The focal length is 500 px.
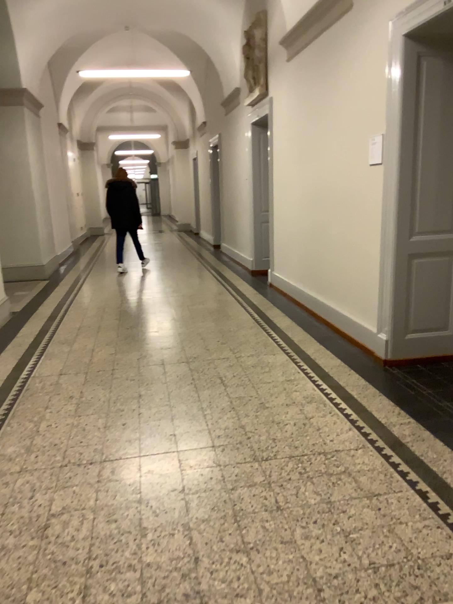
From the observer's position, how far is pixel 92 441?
2830 mm

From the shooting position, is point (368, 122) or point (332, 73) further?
point (332, 73)

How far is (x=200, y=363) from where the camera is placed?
4023 mm

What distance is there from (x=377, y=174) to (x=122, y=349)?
2.59 meters

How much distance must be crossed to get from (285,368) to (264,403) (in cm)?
67

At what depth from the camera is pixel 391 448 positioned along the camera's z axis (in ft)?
8.61

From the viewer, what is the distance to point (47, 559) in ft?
6.31

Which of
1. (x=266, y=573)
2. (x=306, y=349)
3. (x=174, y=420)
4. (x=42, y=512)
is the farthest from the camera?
(x=306, y=349)

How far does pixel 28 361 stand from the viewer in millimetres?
4242

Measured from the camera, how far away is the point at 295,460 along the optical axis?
256cm

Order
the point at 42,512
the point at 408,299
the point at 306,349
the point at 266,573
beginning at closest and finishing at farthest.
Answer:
1. the point at 266,573
2. the point at 42,512
3. the point at 408,299
4. the point at 306,349

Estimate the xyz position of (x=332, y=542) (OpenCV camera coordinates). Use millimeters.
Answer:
(419, 967, 1949)

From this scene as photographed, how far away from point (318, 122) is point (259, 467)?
11.5 ft

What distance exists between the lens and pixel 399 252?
12.1 ft

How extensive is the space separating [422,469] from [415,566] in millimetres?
673

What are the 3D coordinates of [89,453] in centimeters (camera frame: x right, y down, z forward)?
(-74, 85, 270)

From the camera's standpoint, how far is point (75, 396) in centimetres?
347

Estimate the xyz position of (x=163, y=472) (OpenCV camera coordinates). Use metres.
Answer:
(-0.31, 0.88, 2.50)

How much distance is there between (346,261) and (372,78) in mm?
1526

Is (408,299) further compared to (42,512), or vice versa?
(408,299)

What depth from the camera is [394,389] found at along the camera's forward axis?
339cm

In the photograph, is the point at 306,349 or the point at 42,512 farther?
the point at 306,349

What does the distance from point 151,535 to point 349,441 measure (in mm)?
1214
